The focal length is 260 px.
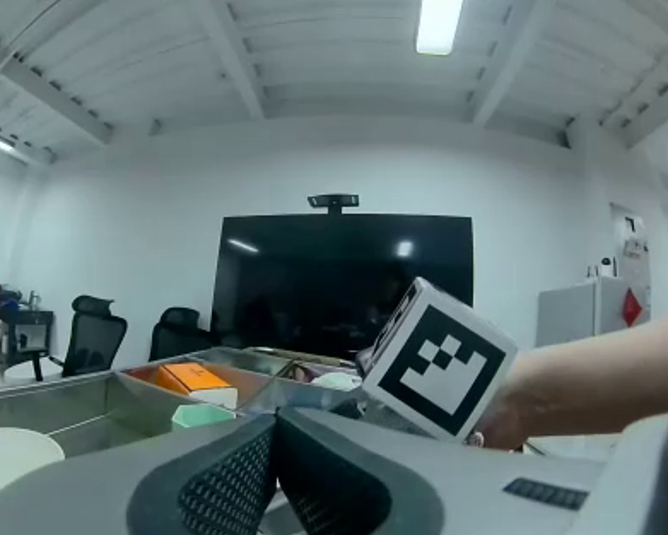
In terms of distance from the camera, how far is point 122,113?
68.63 inches

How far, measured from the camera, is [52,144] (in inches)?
71.73

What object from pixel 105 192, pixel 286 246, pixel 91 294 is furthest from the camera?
pixel 105 192

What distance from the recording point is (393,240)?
1148 mm

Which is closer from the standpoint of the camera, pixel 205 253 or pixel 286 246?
pixel 286 246

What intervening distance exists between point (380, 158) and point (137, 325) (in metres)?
2.225

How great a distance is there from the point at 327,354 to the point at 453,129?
1867 millimetres

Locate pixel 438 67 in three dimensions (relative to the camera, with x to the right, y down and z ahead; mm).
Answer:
(775, -1367, 1556)

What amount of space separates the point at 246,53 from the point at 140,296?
1.956 metres

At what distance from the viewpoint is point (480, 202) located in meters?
1.729

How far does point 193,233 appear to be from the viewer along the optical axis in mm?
1734

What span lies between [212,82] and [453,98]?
185.2 cm

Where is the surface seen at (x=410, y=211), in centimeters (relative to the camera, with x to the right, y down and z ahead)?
(51.4, -37.3, 172.9)

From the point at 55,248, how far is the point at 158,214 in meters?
1.477

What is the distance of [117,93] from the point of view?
1.502m

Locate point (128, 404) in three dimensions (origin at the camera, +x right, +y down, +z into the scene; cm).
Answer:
(-29.5, 20.5, 27.2)

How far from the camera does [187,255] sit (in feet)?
5.588

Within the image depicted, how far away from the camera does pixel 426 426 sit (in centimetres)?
11.9

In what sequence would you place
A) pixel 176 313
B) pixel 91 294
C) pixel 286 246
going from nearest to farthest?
pixel 286 246
pixel 176 313
pixel 91 294

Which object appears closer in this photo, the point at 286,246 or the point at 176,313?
the point at 286,246

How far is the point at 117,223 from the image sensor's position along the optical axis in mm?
1767

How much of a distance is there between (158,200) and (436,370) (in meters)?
2.325

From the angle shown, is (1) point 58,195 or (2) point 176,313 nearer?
(2) point 176,313
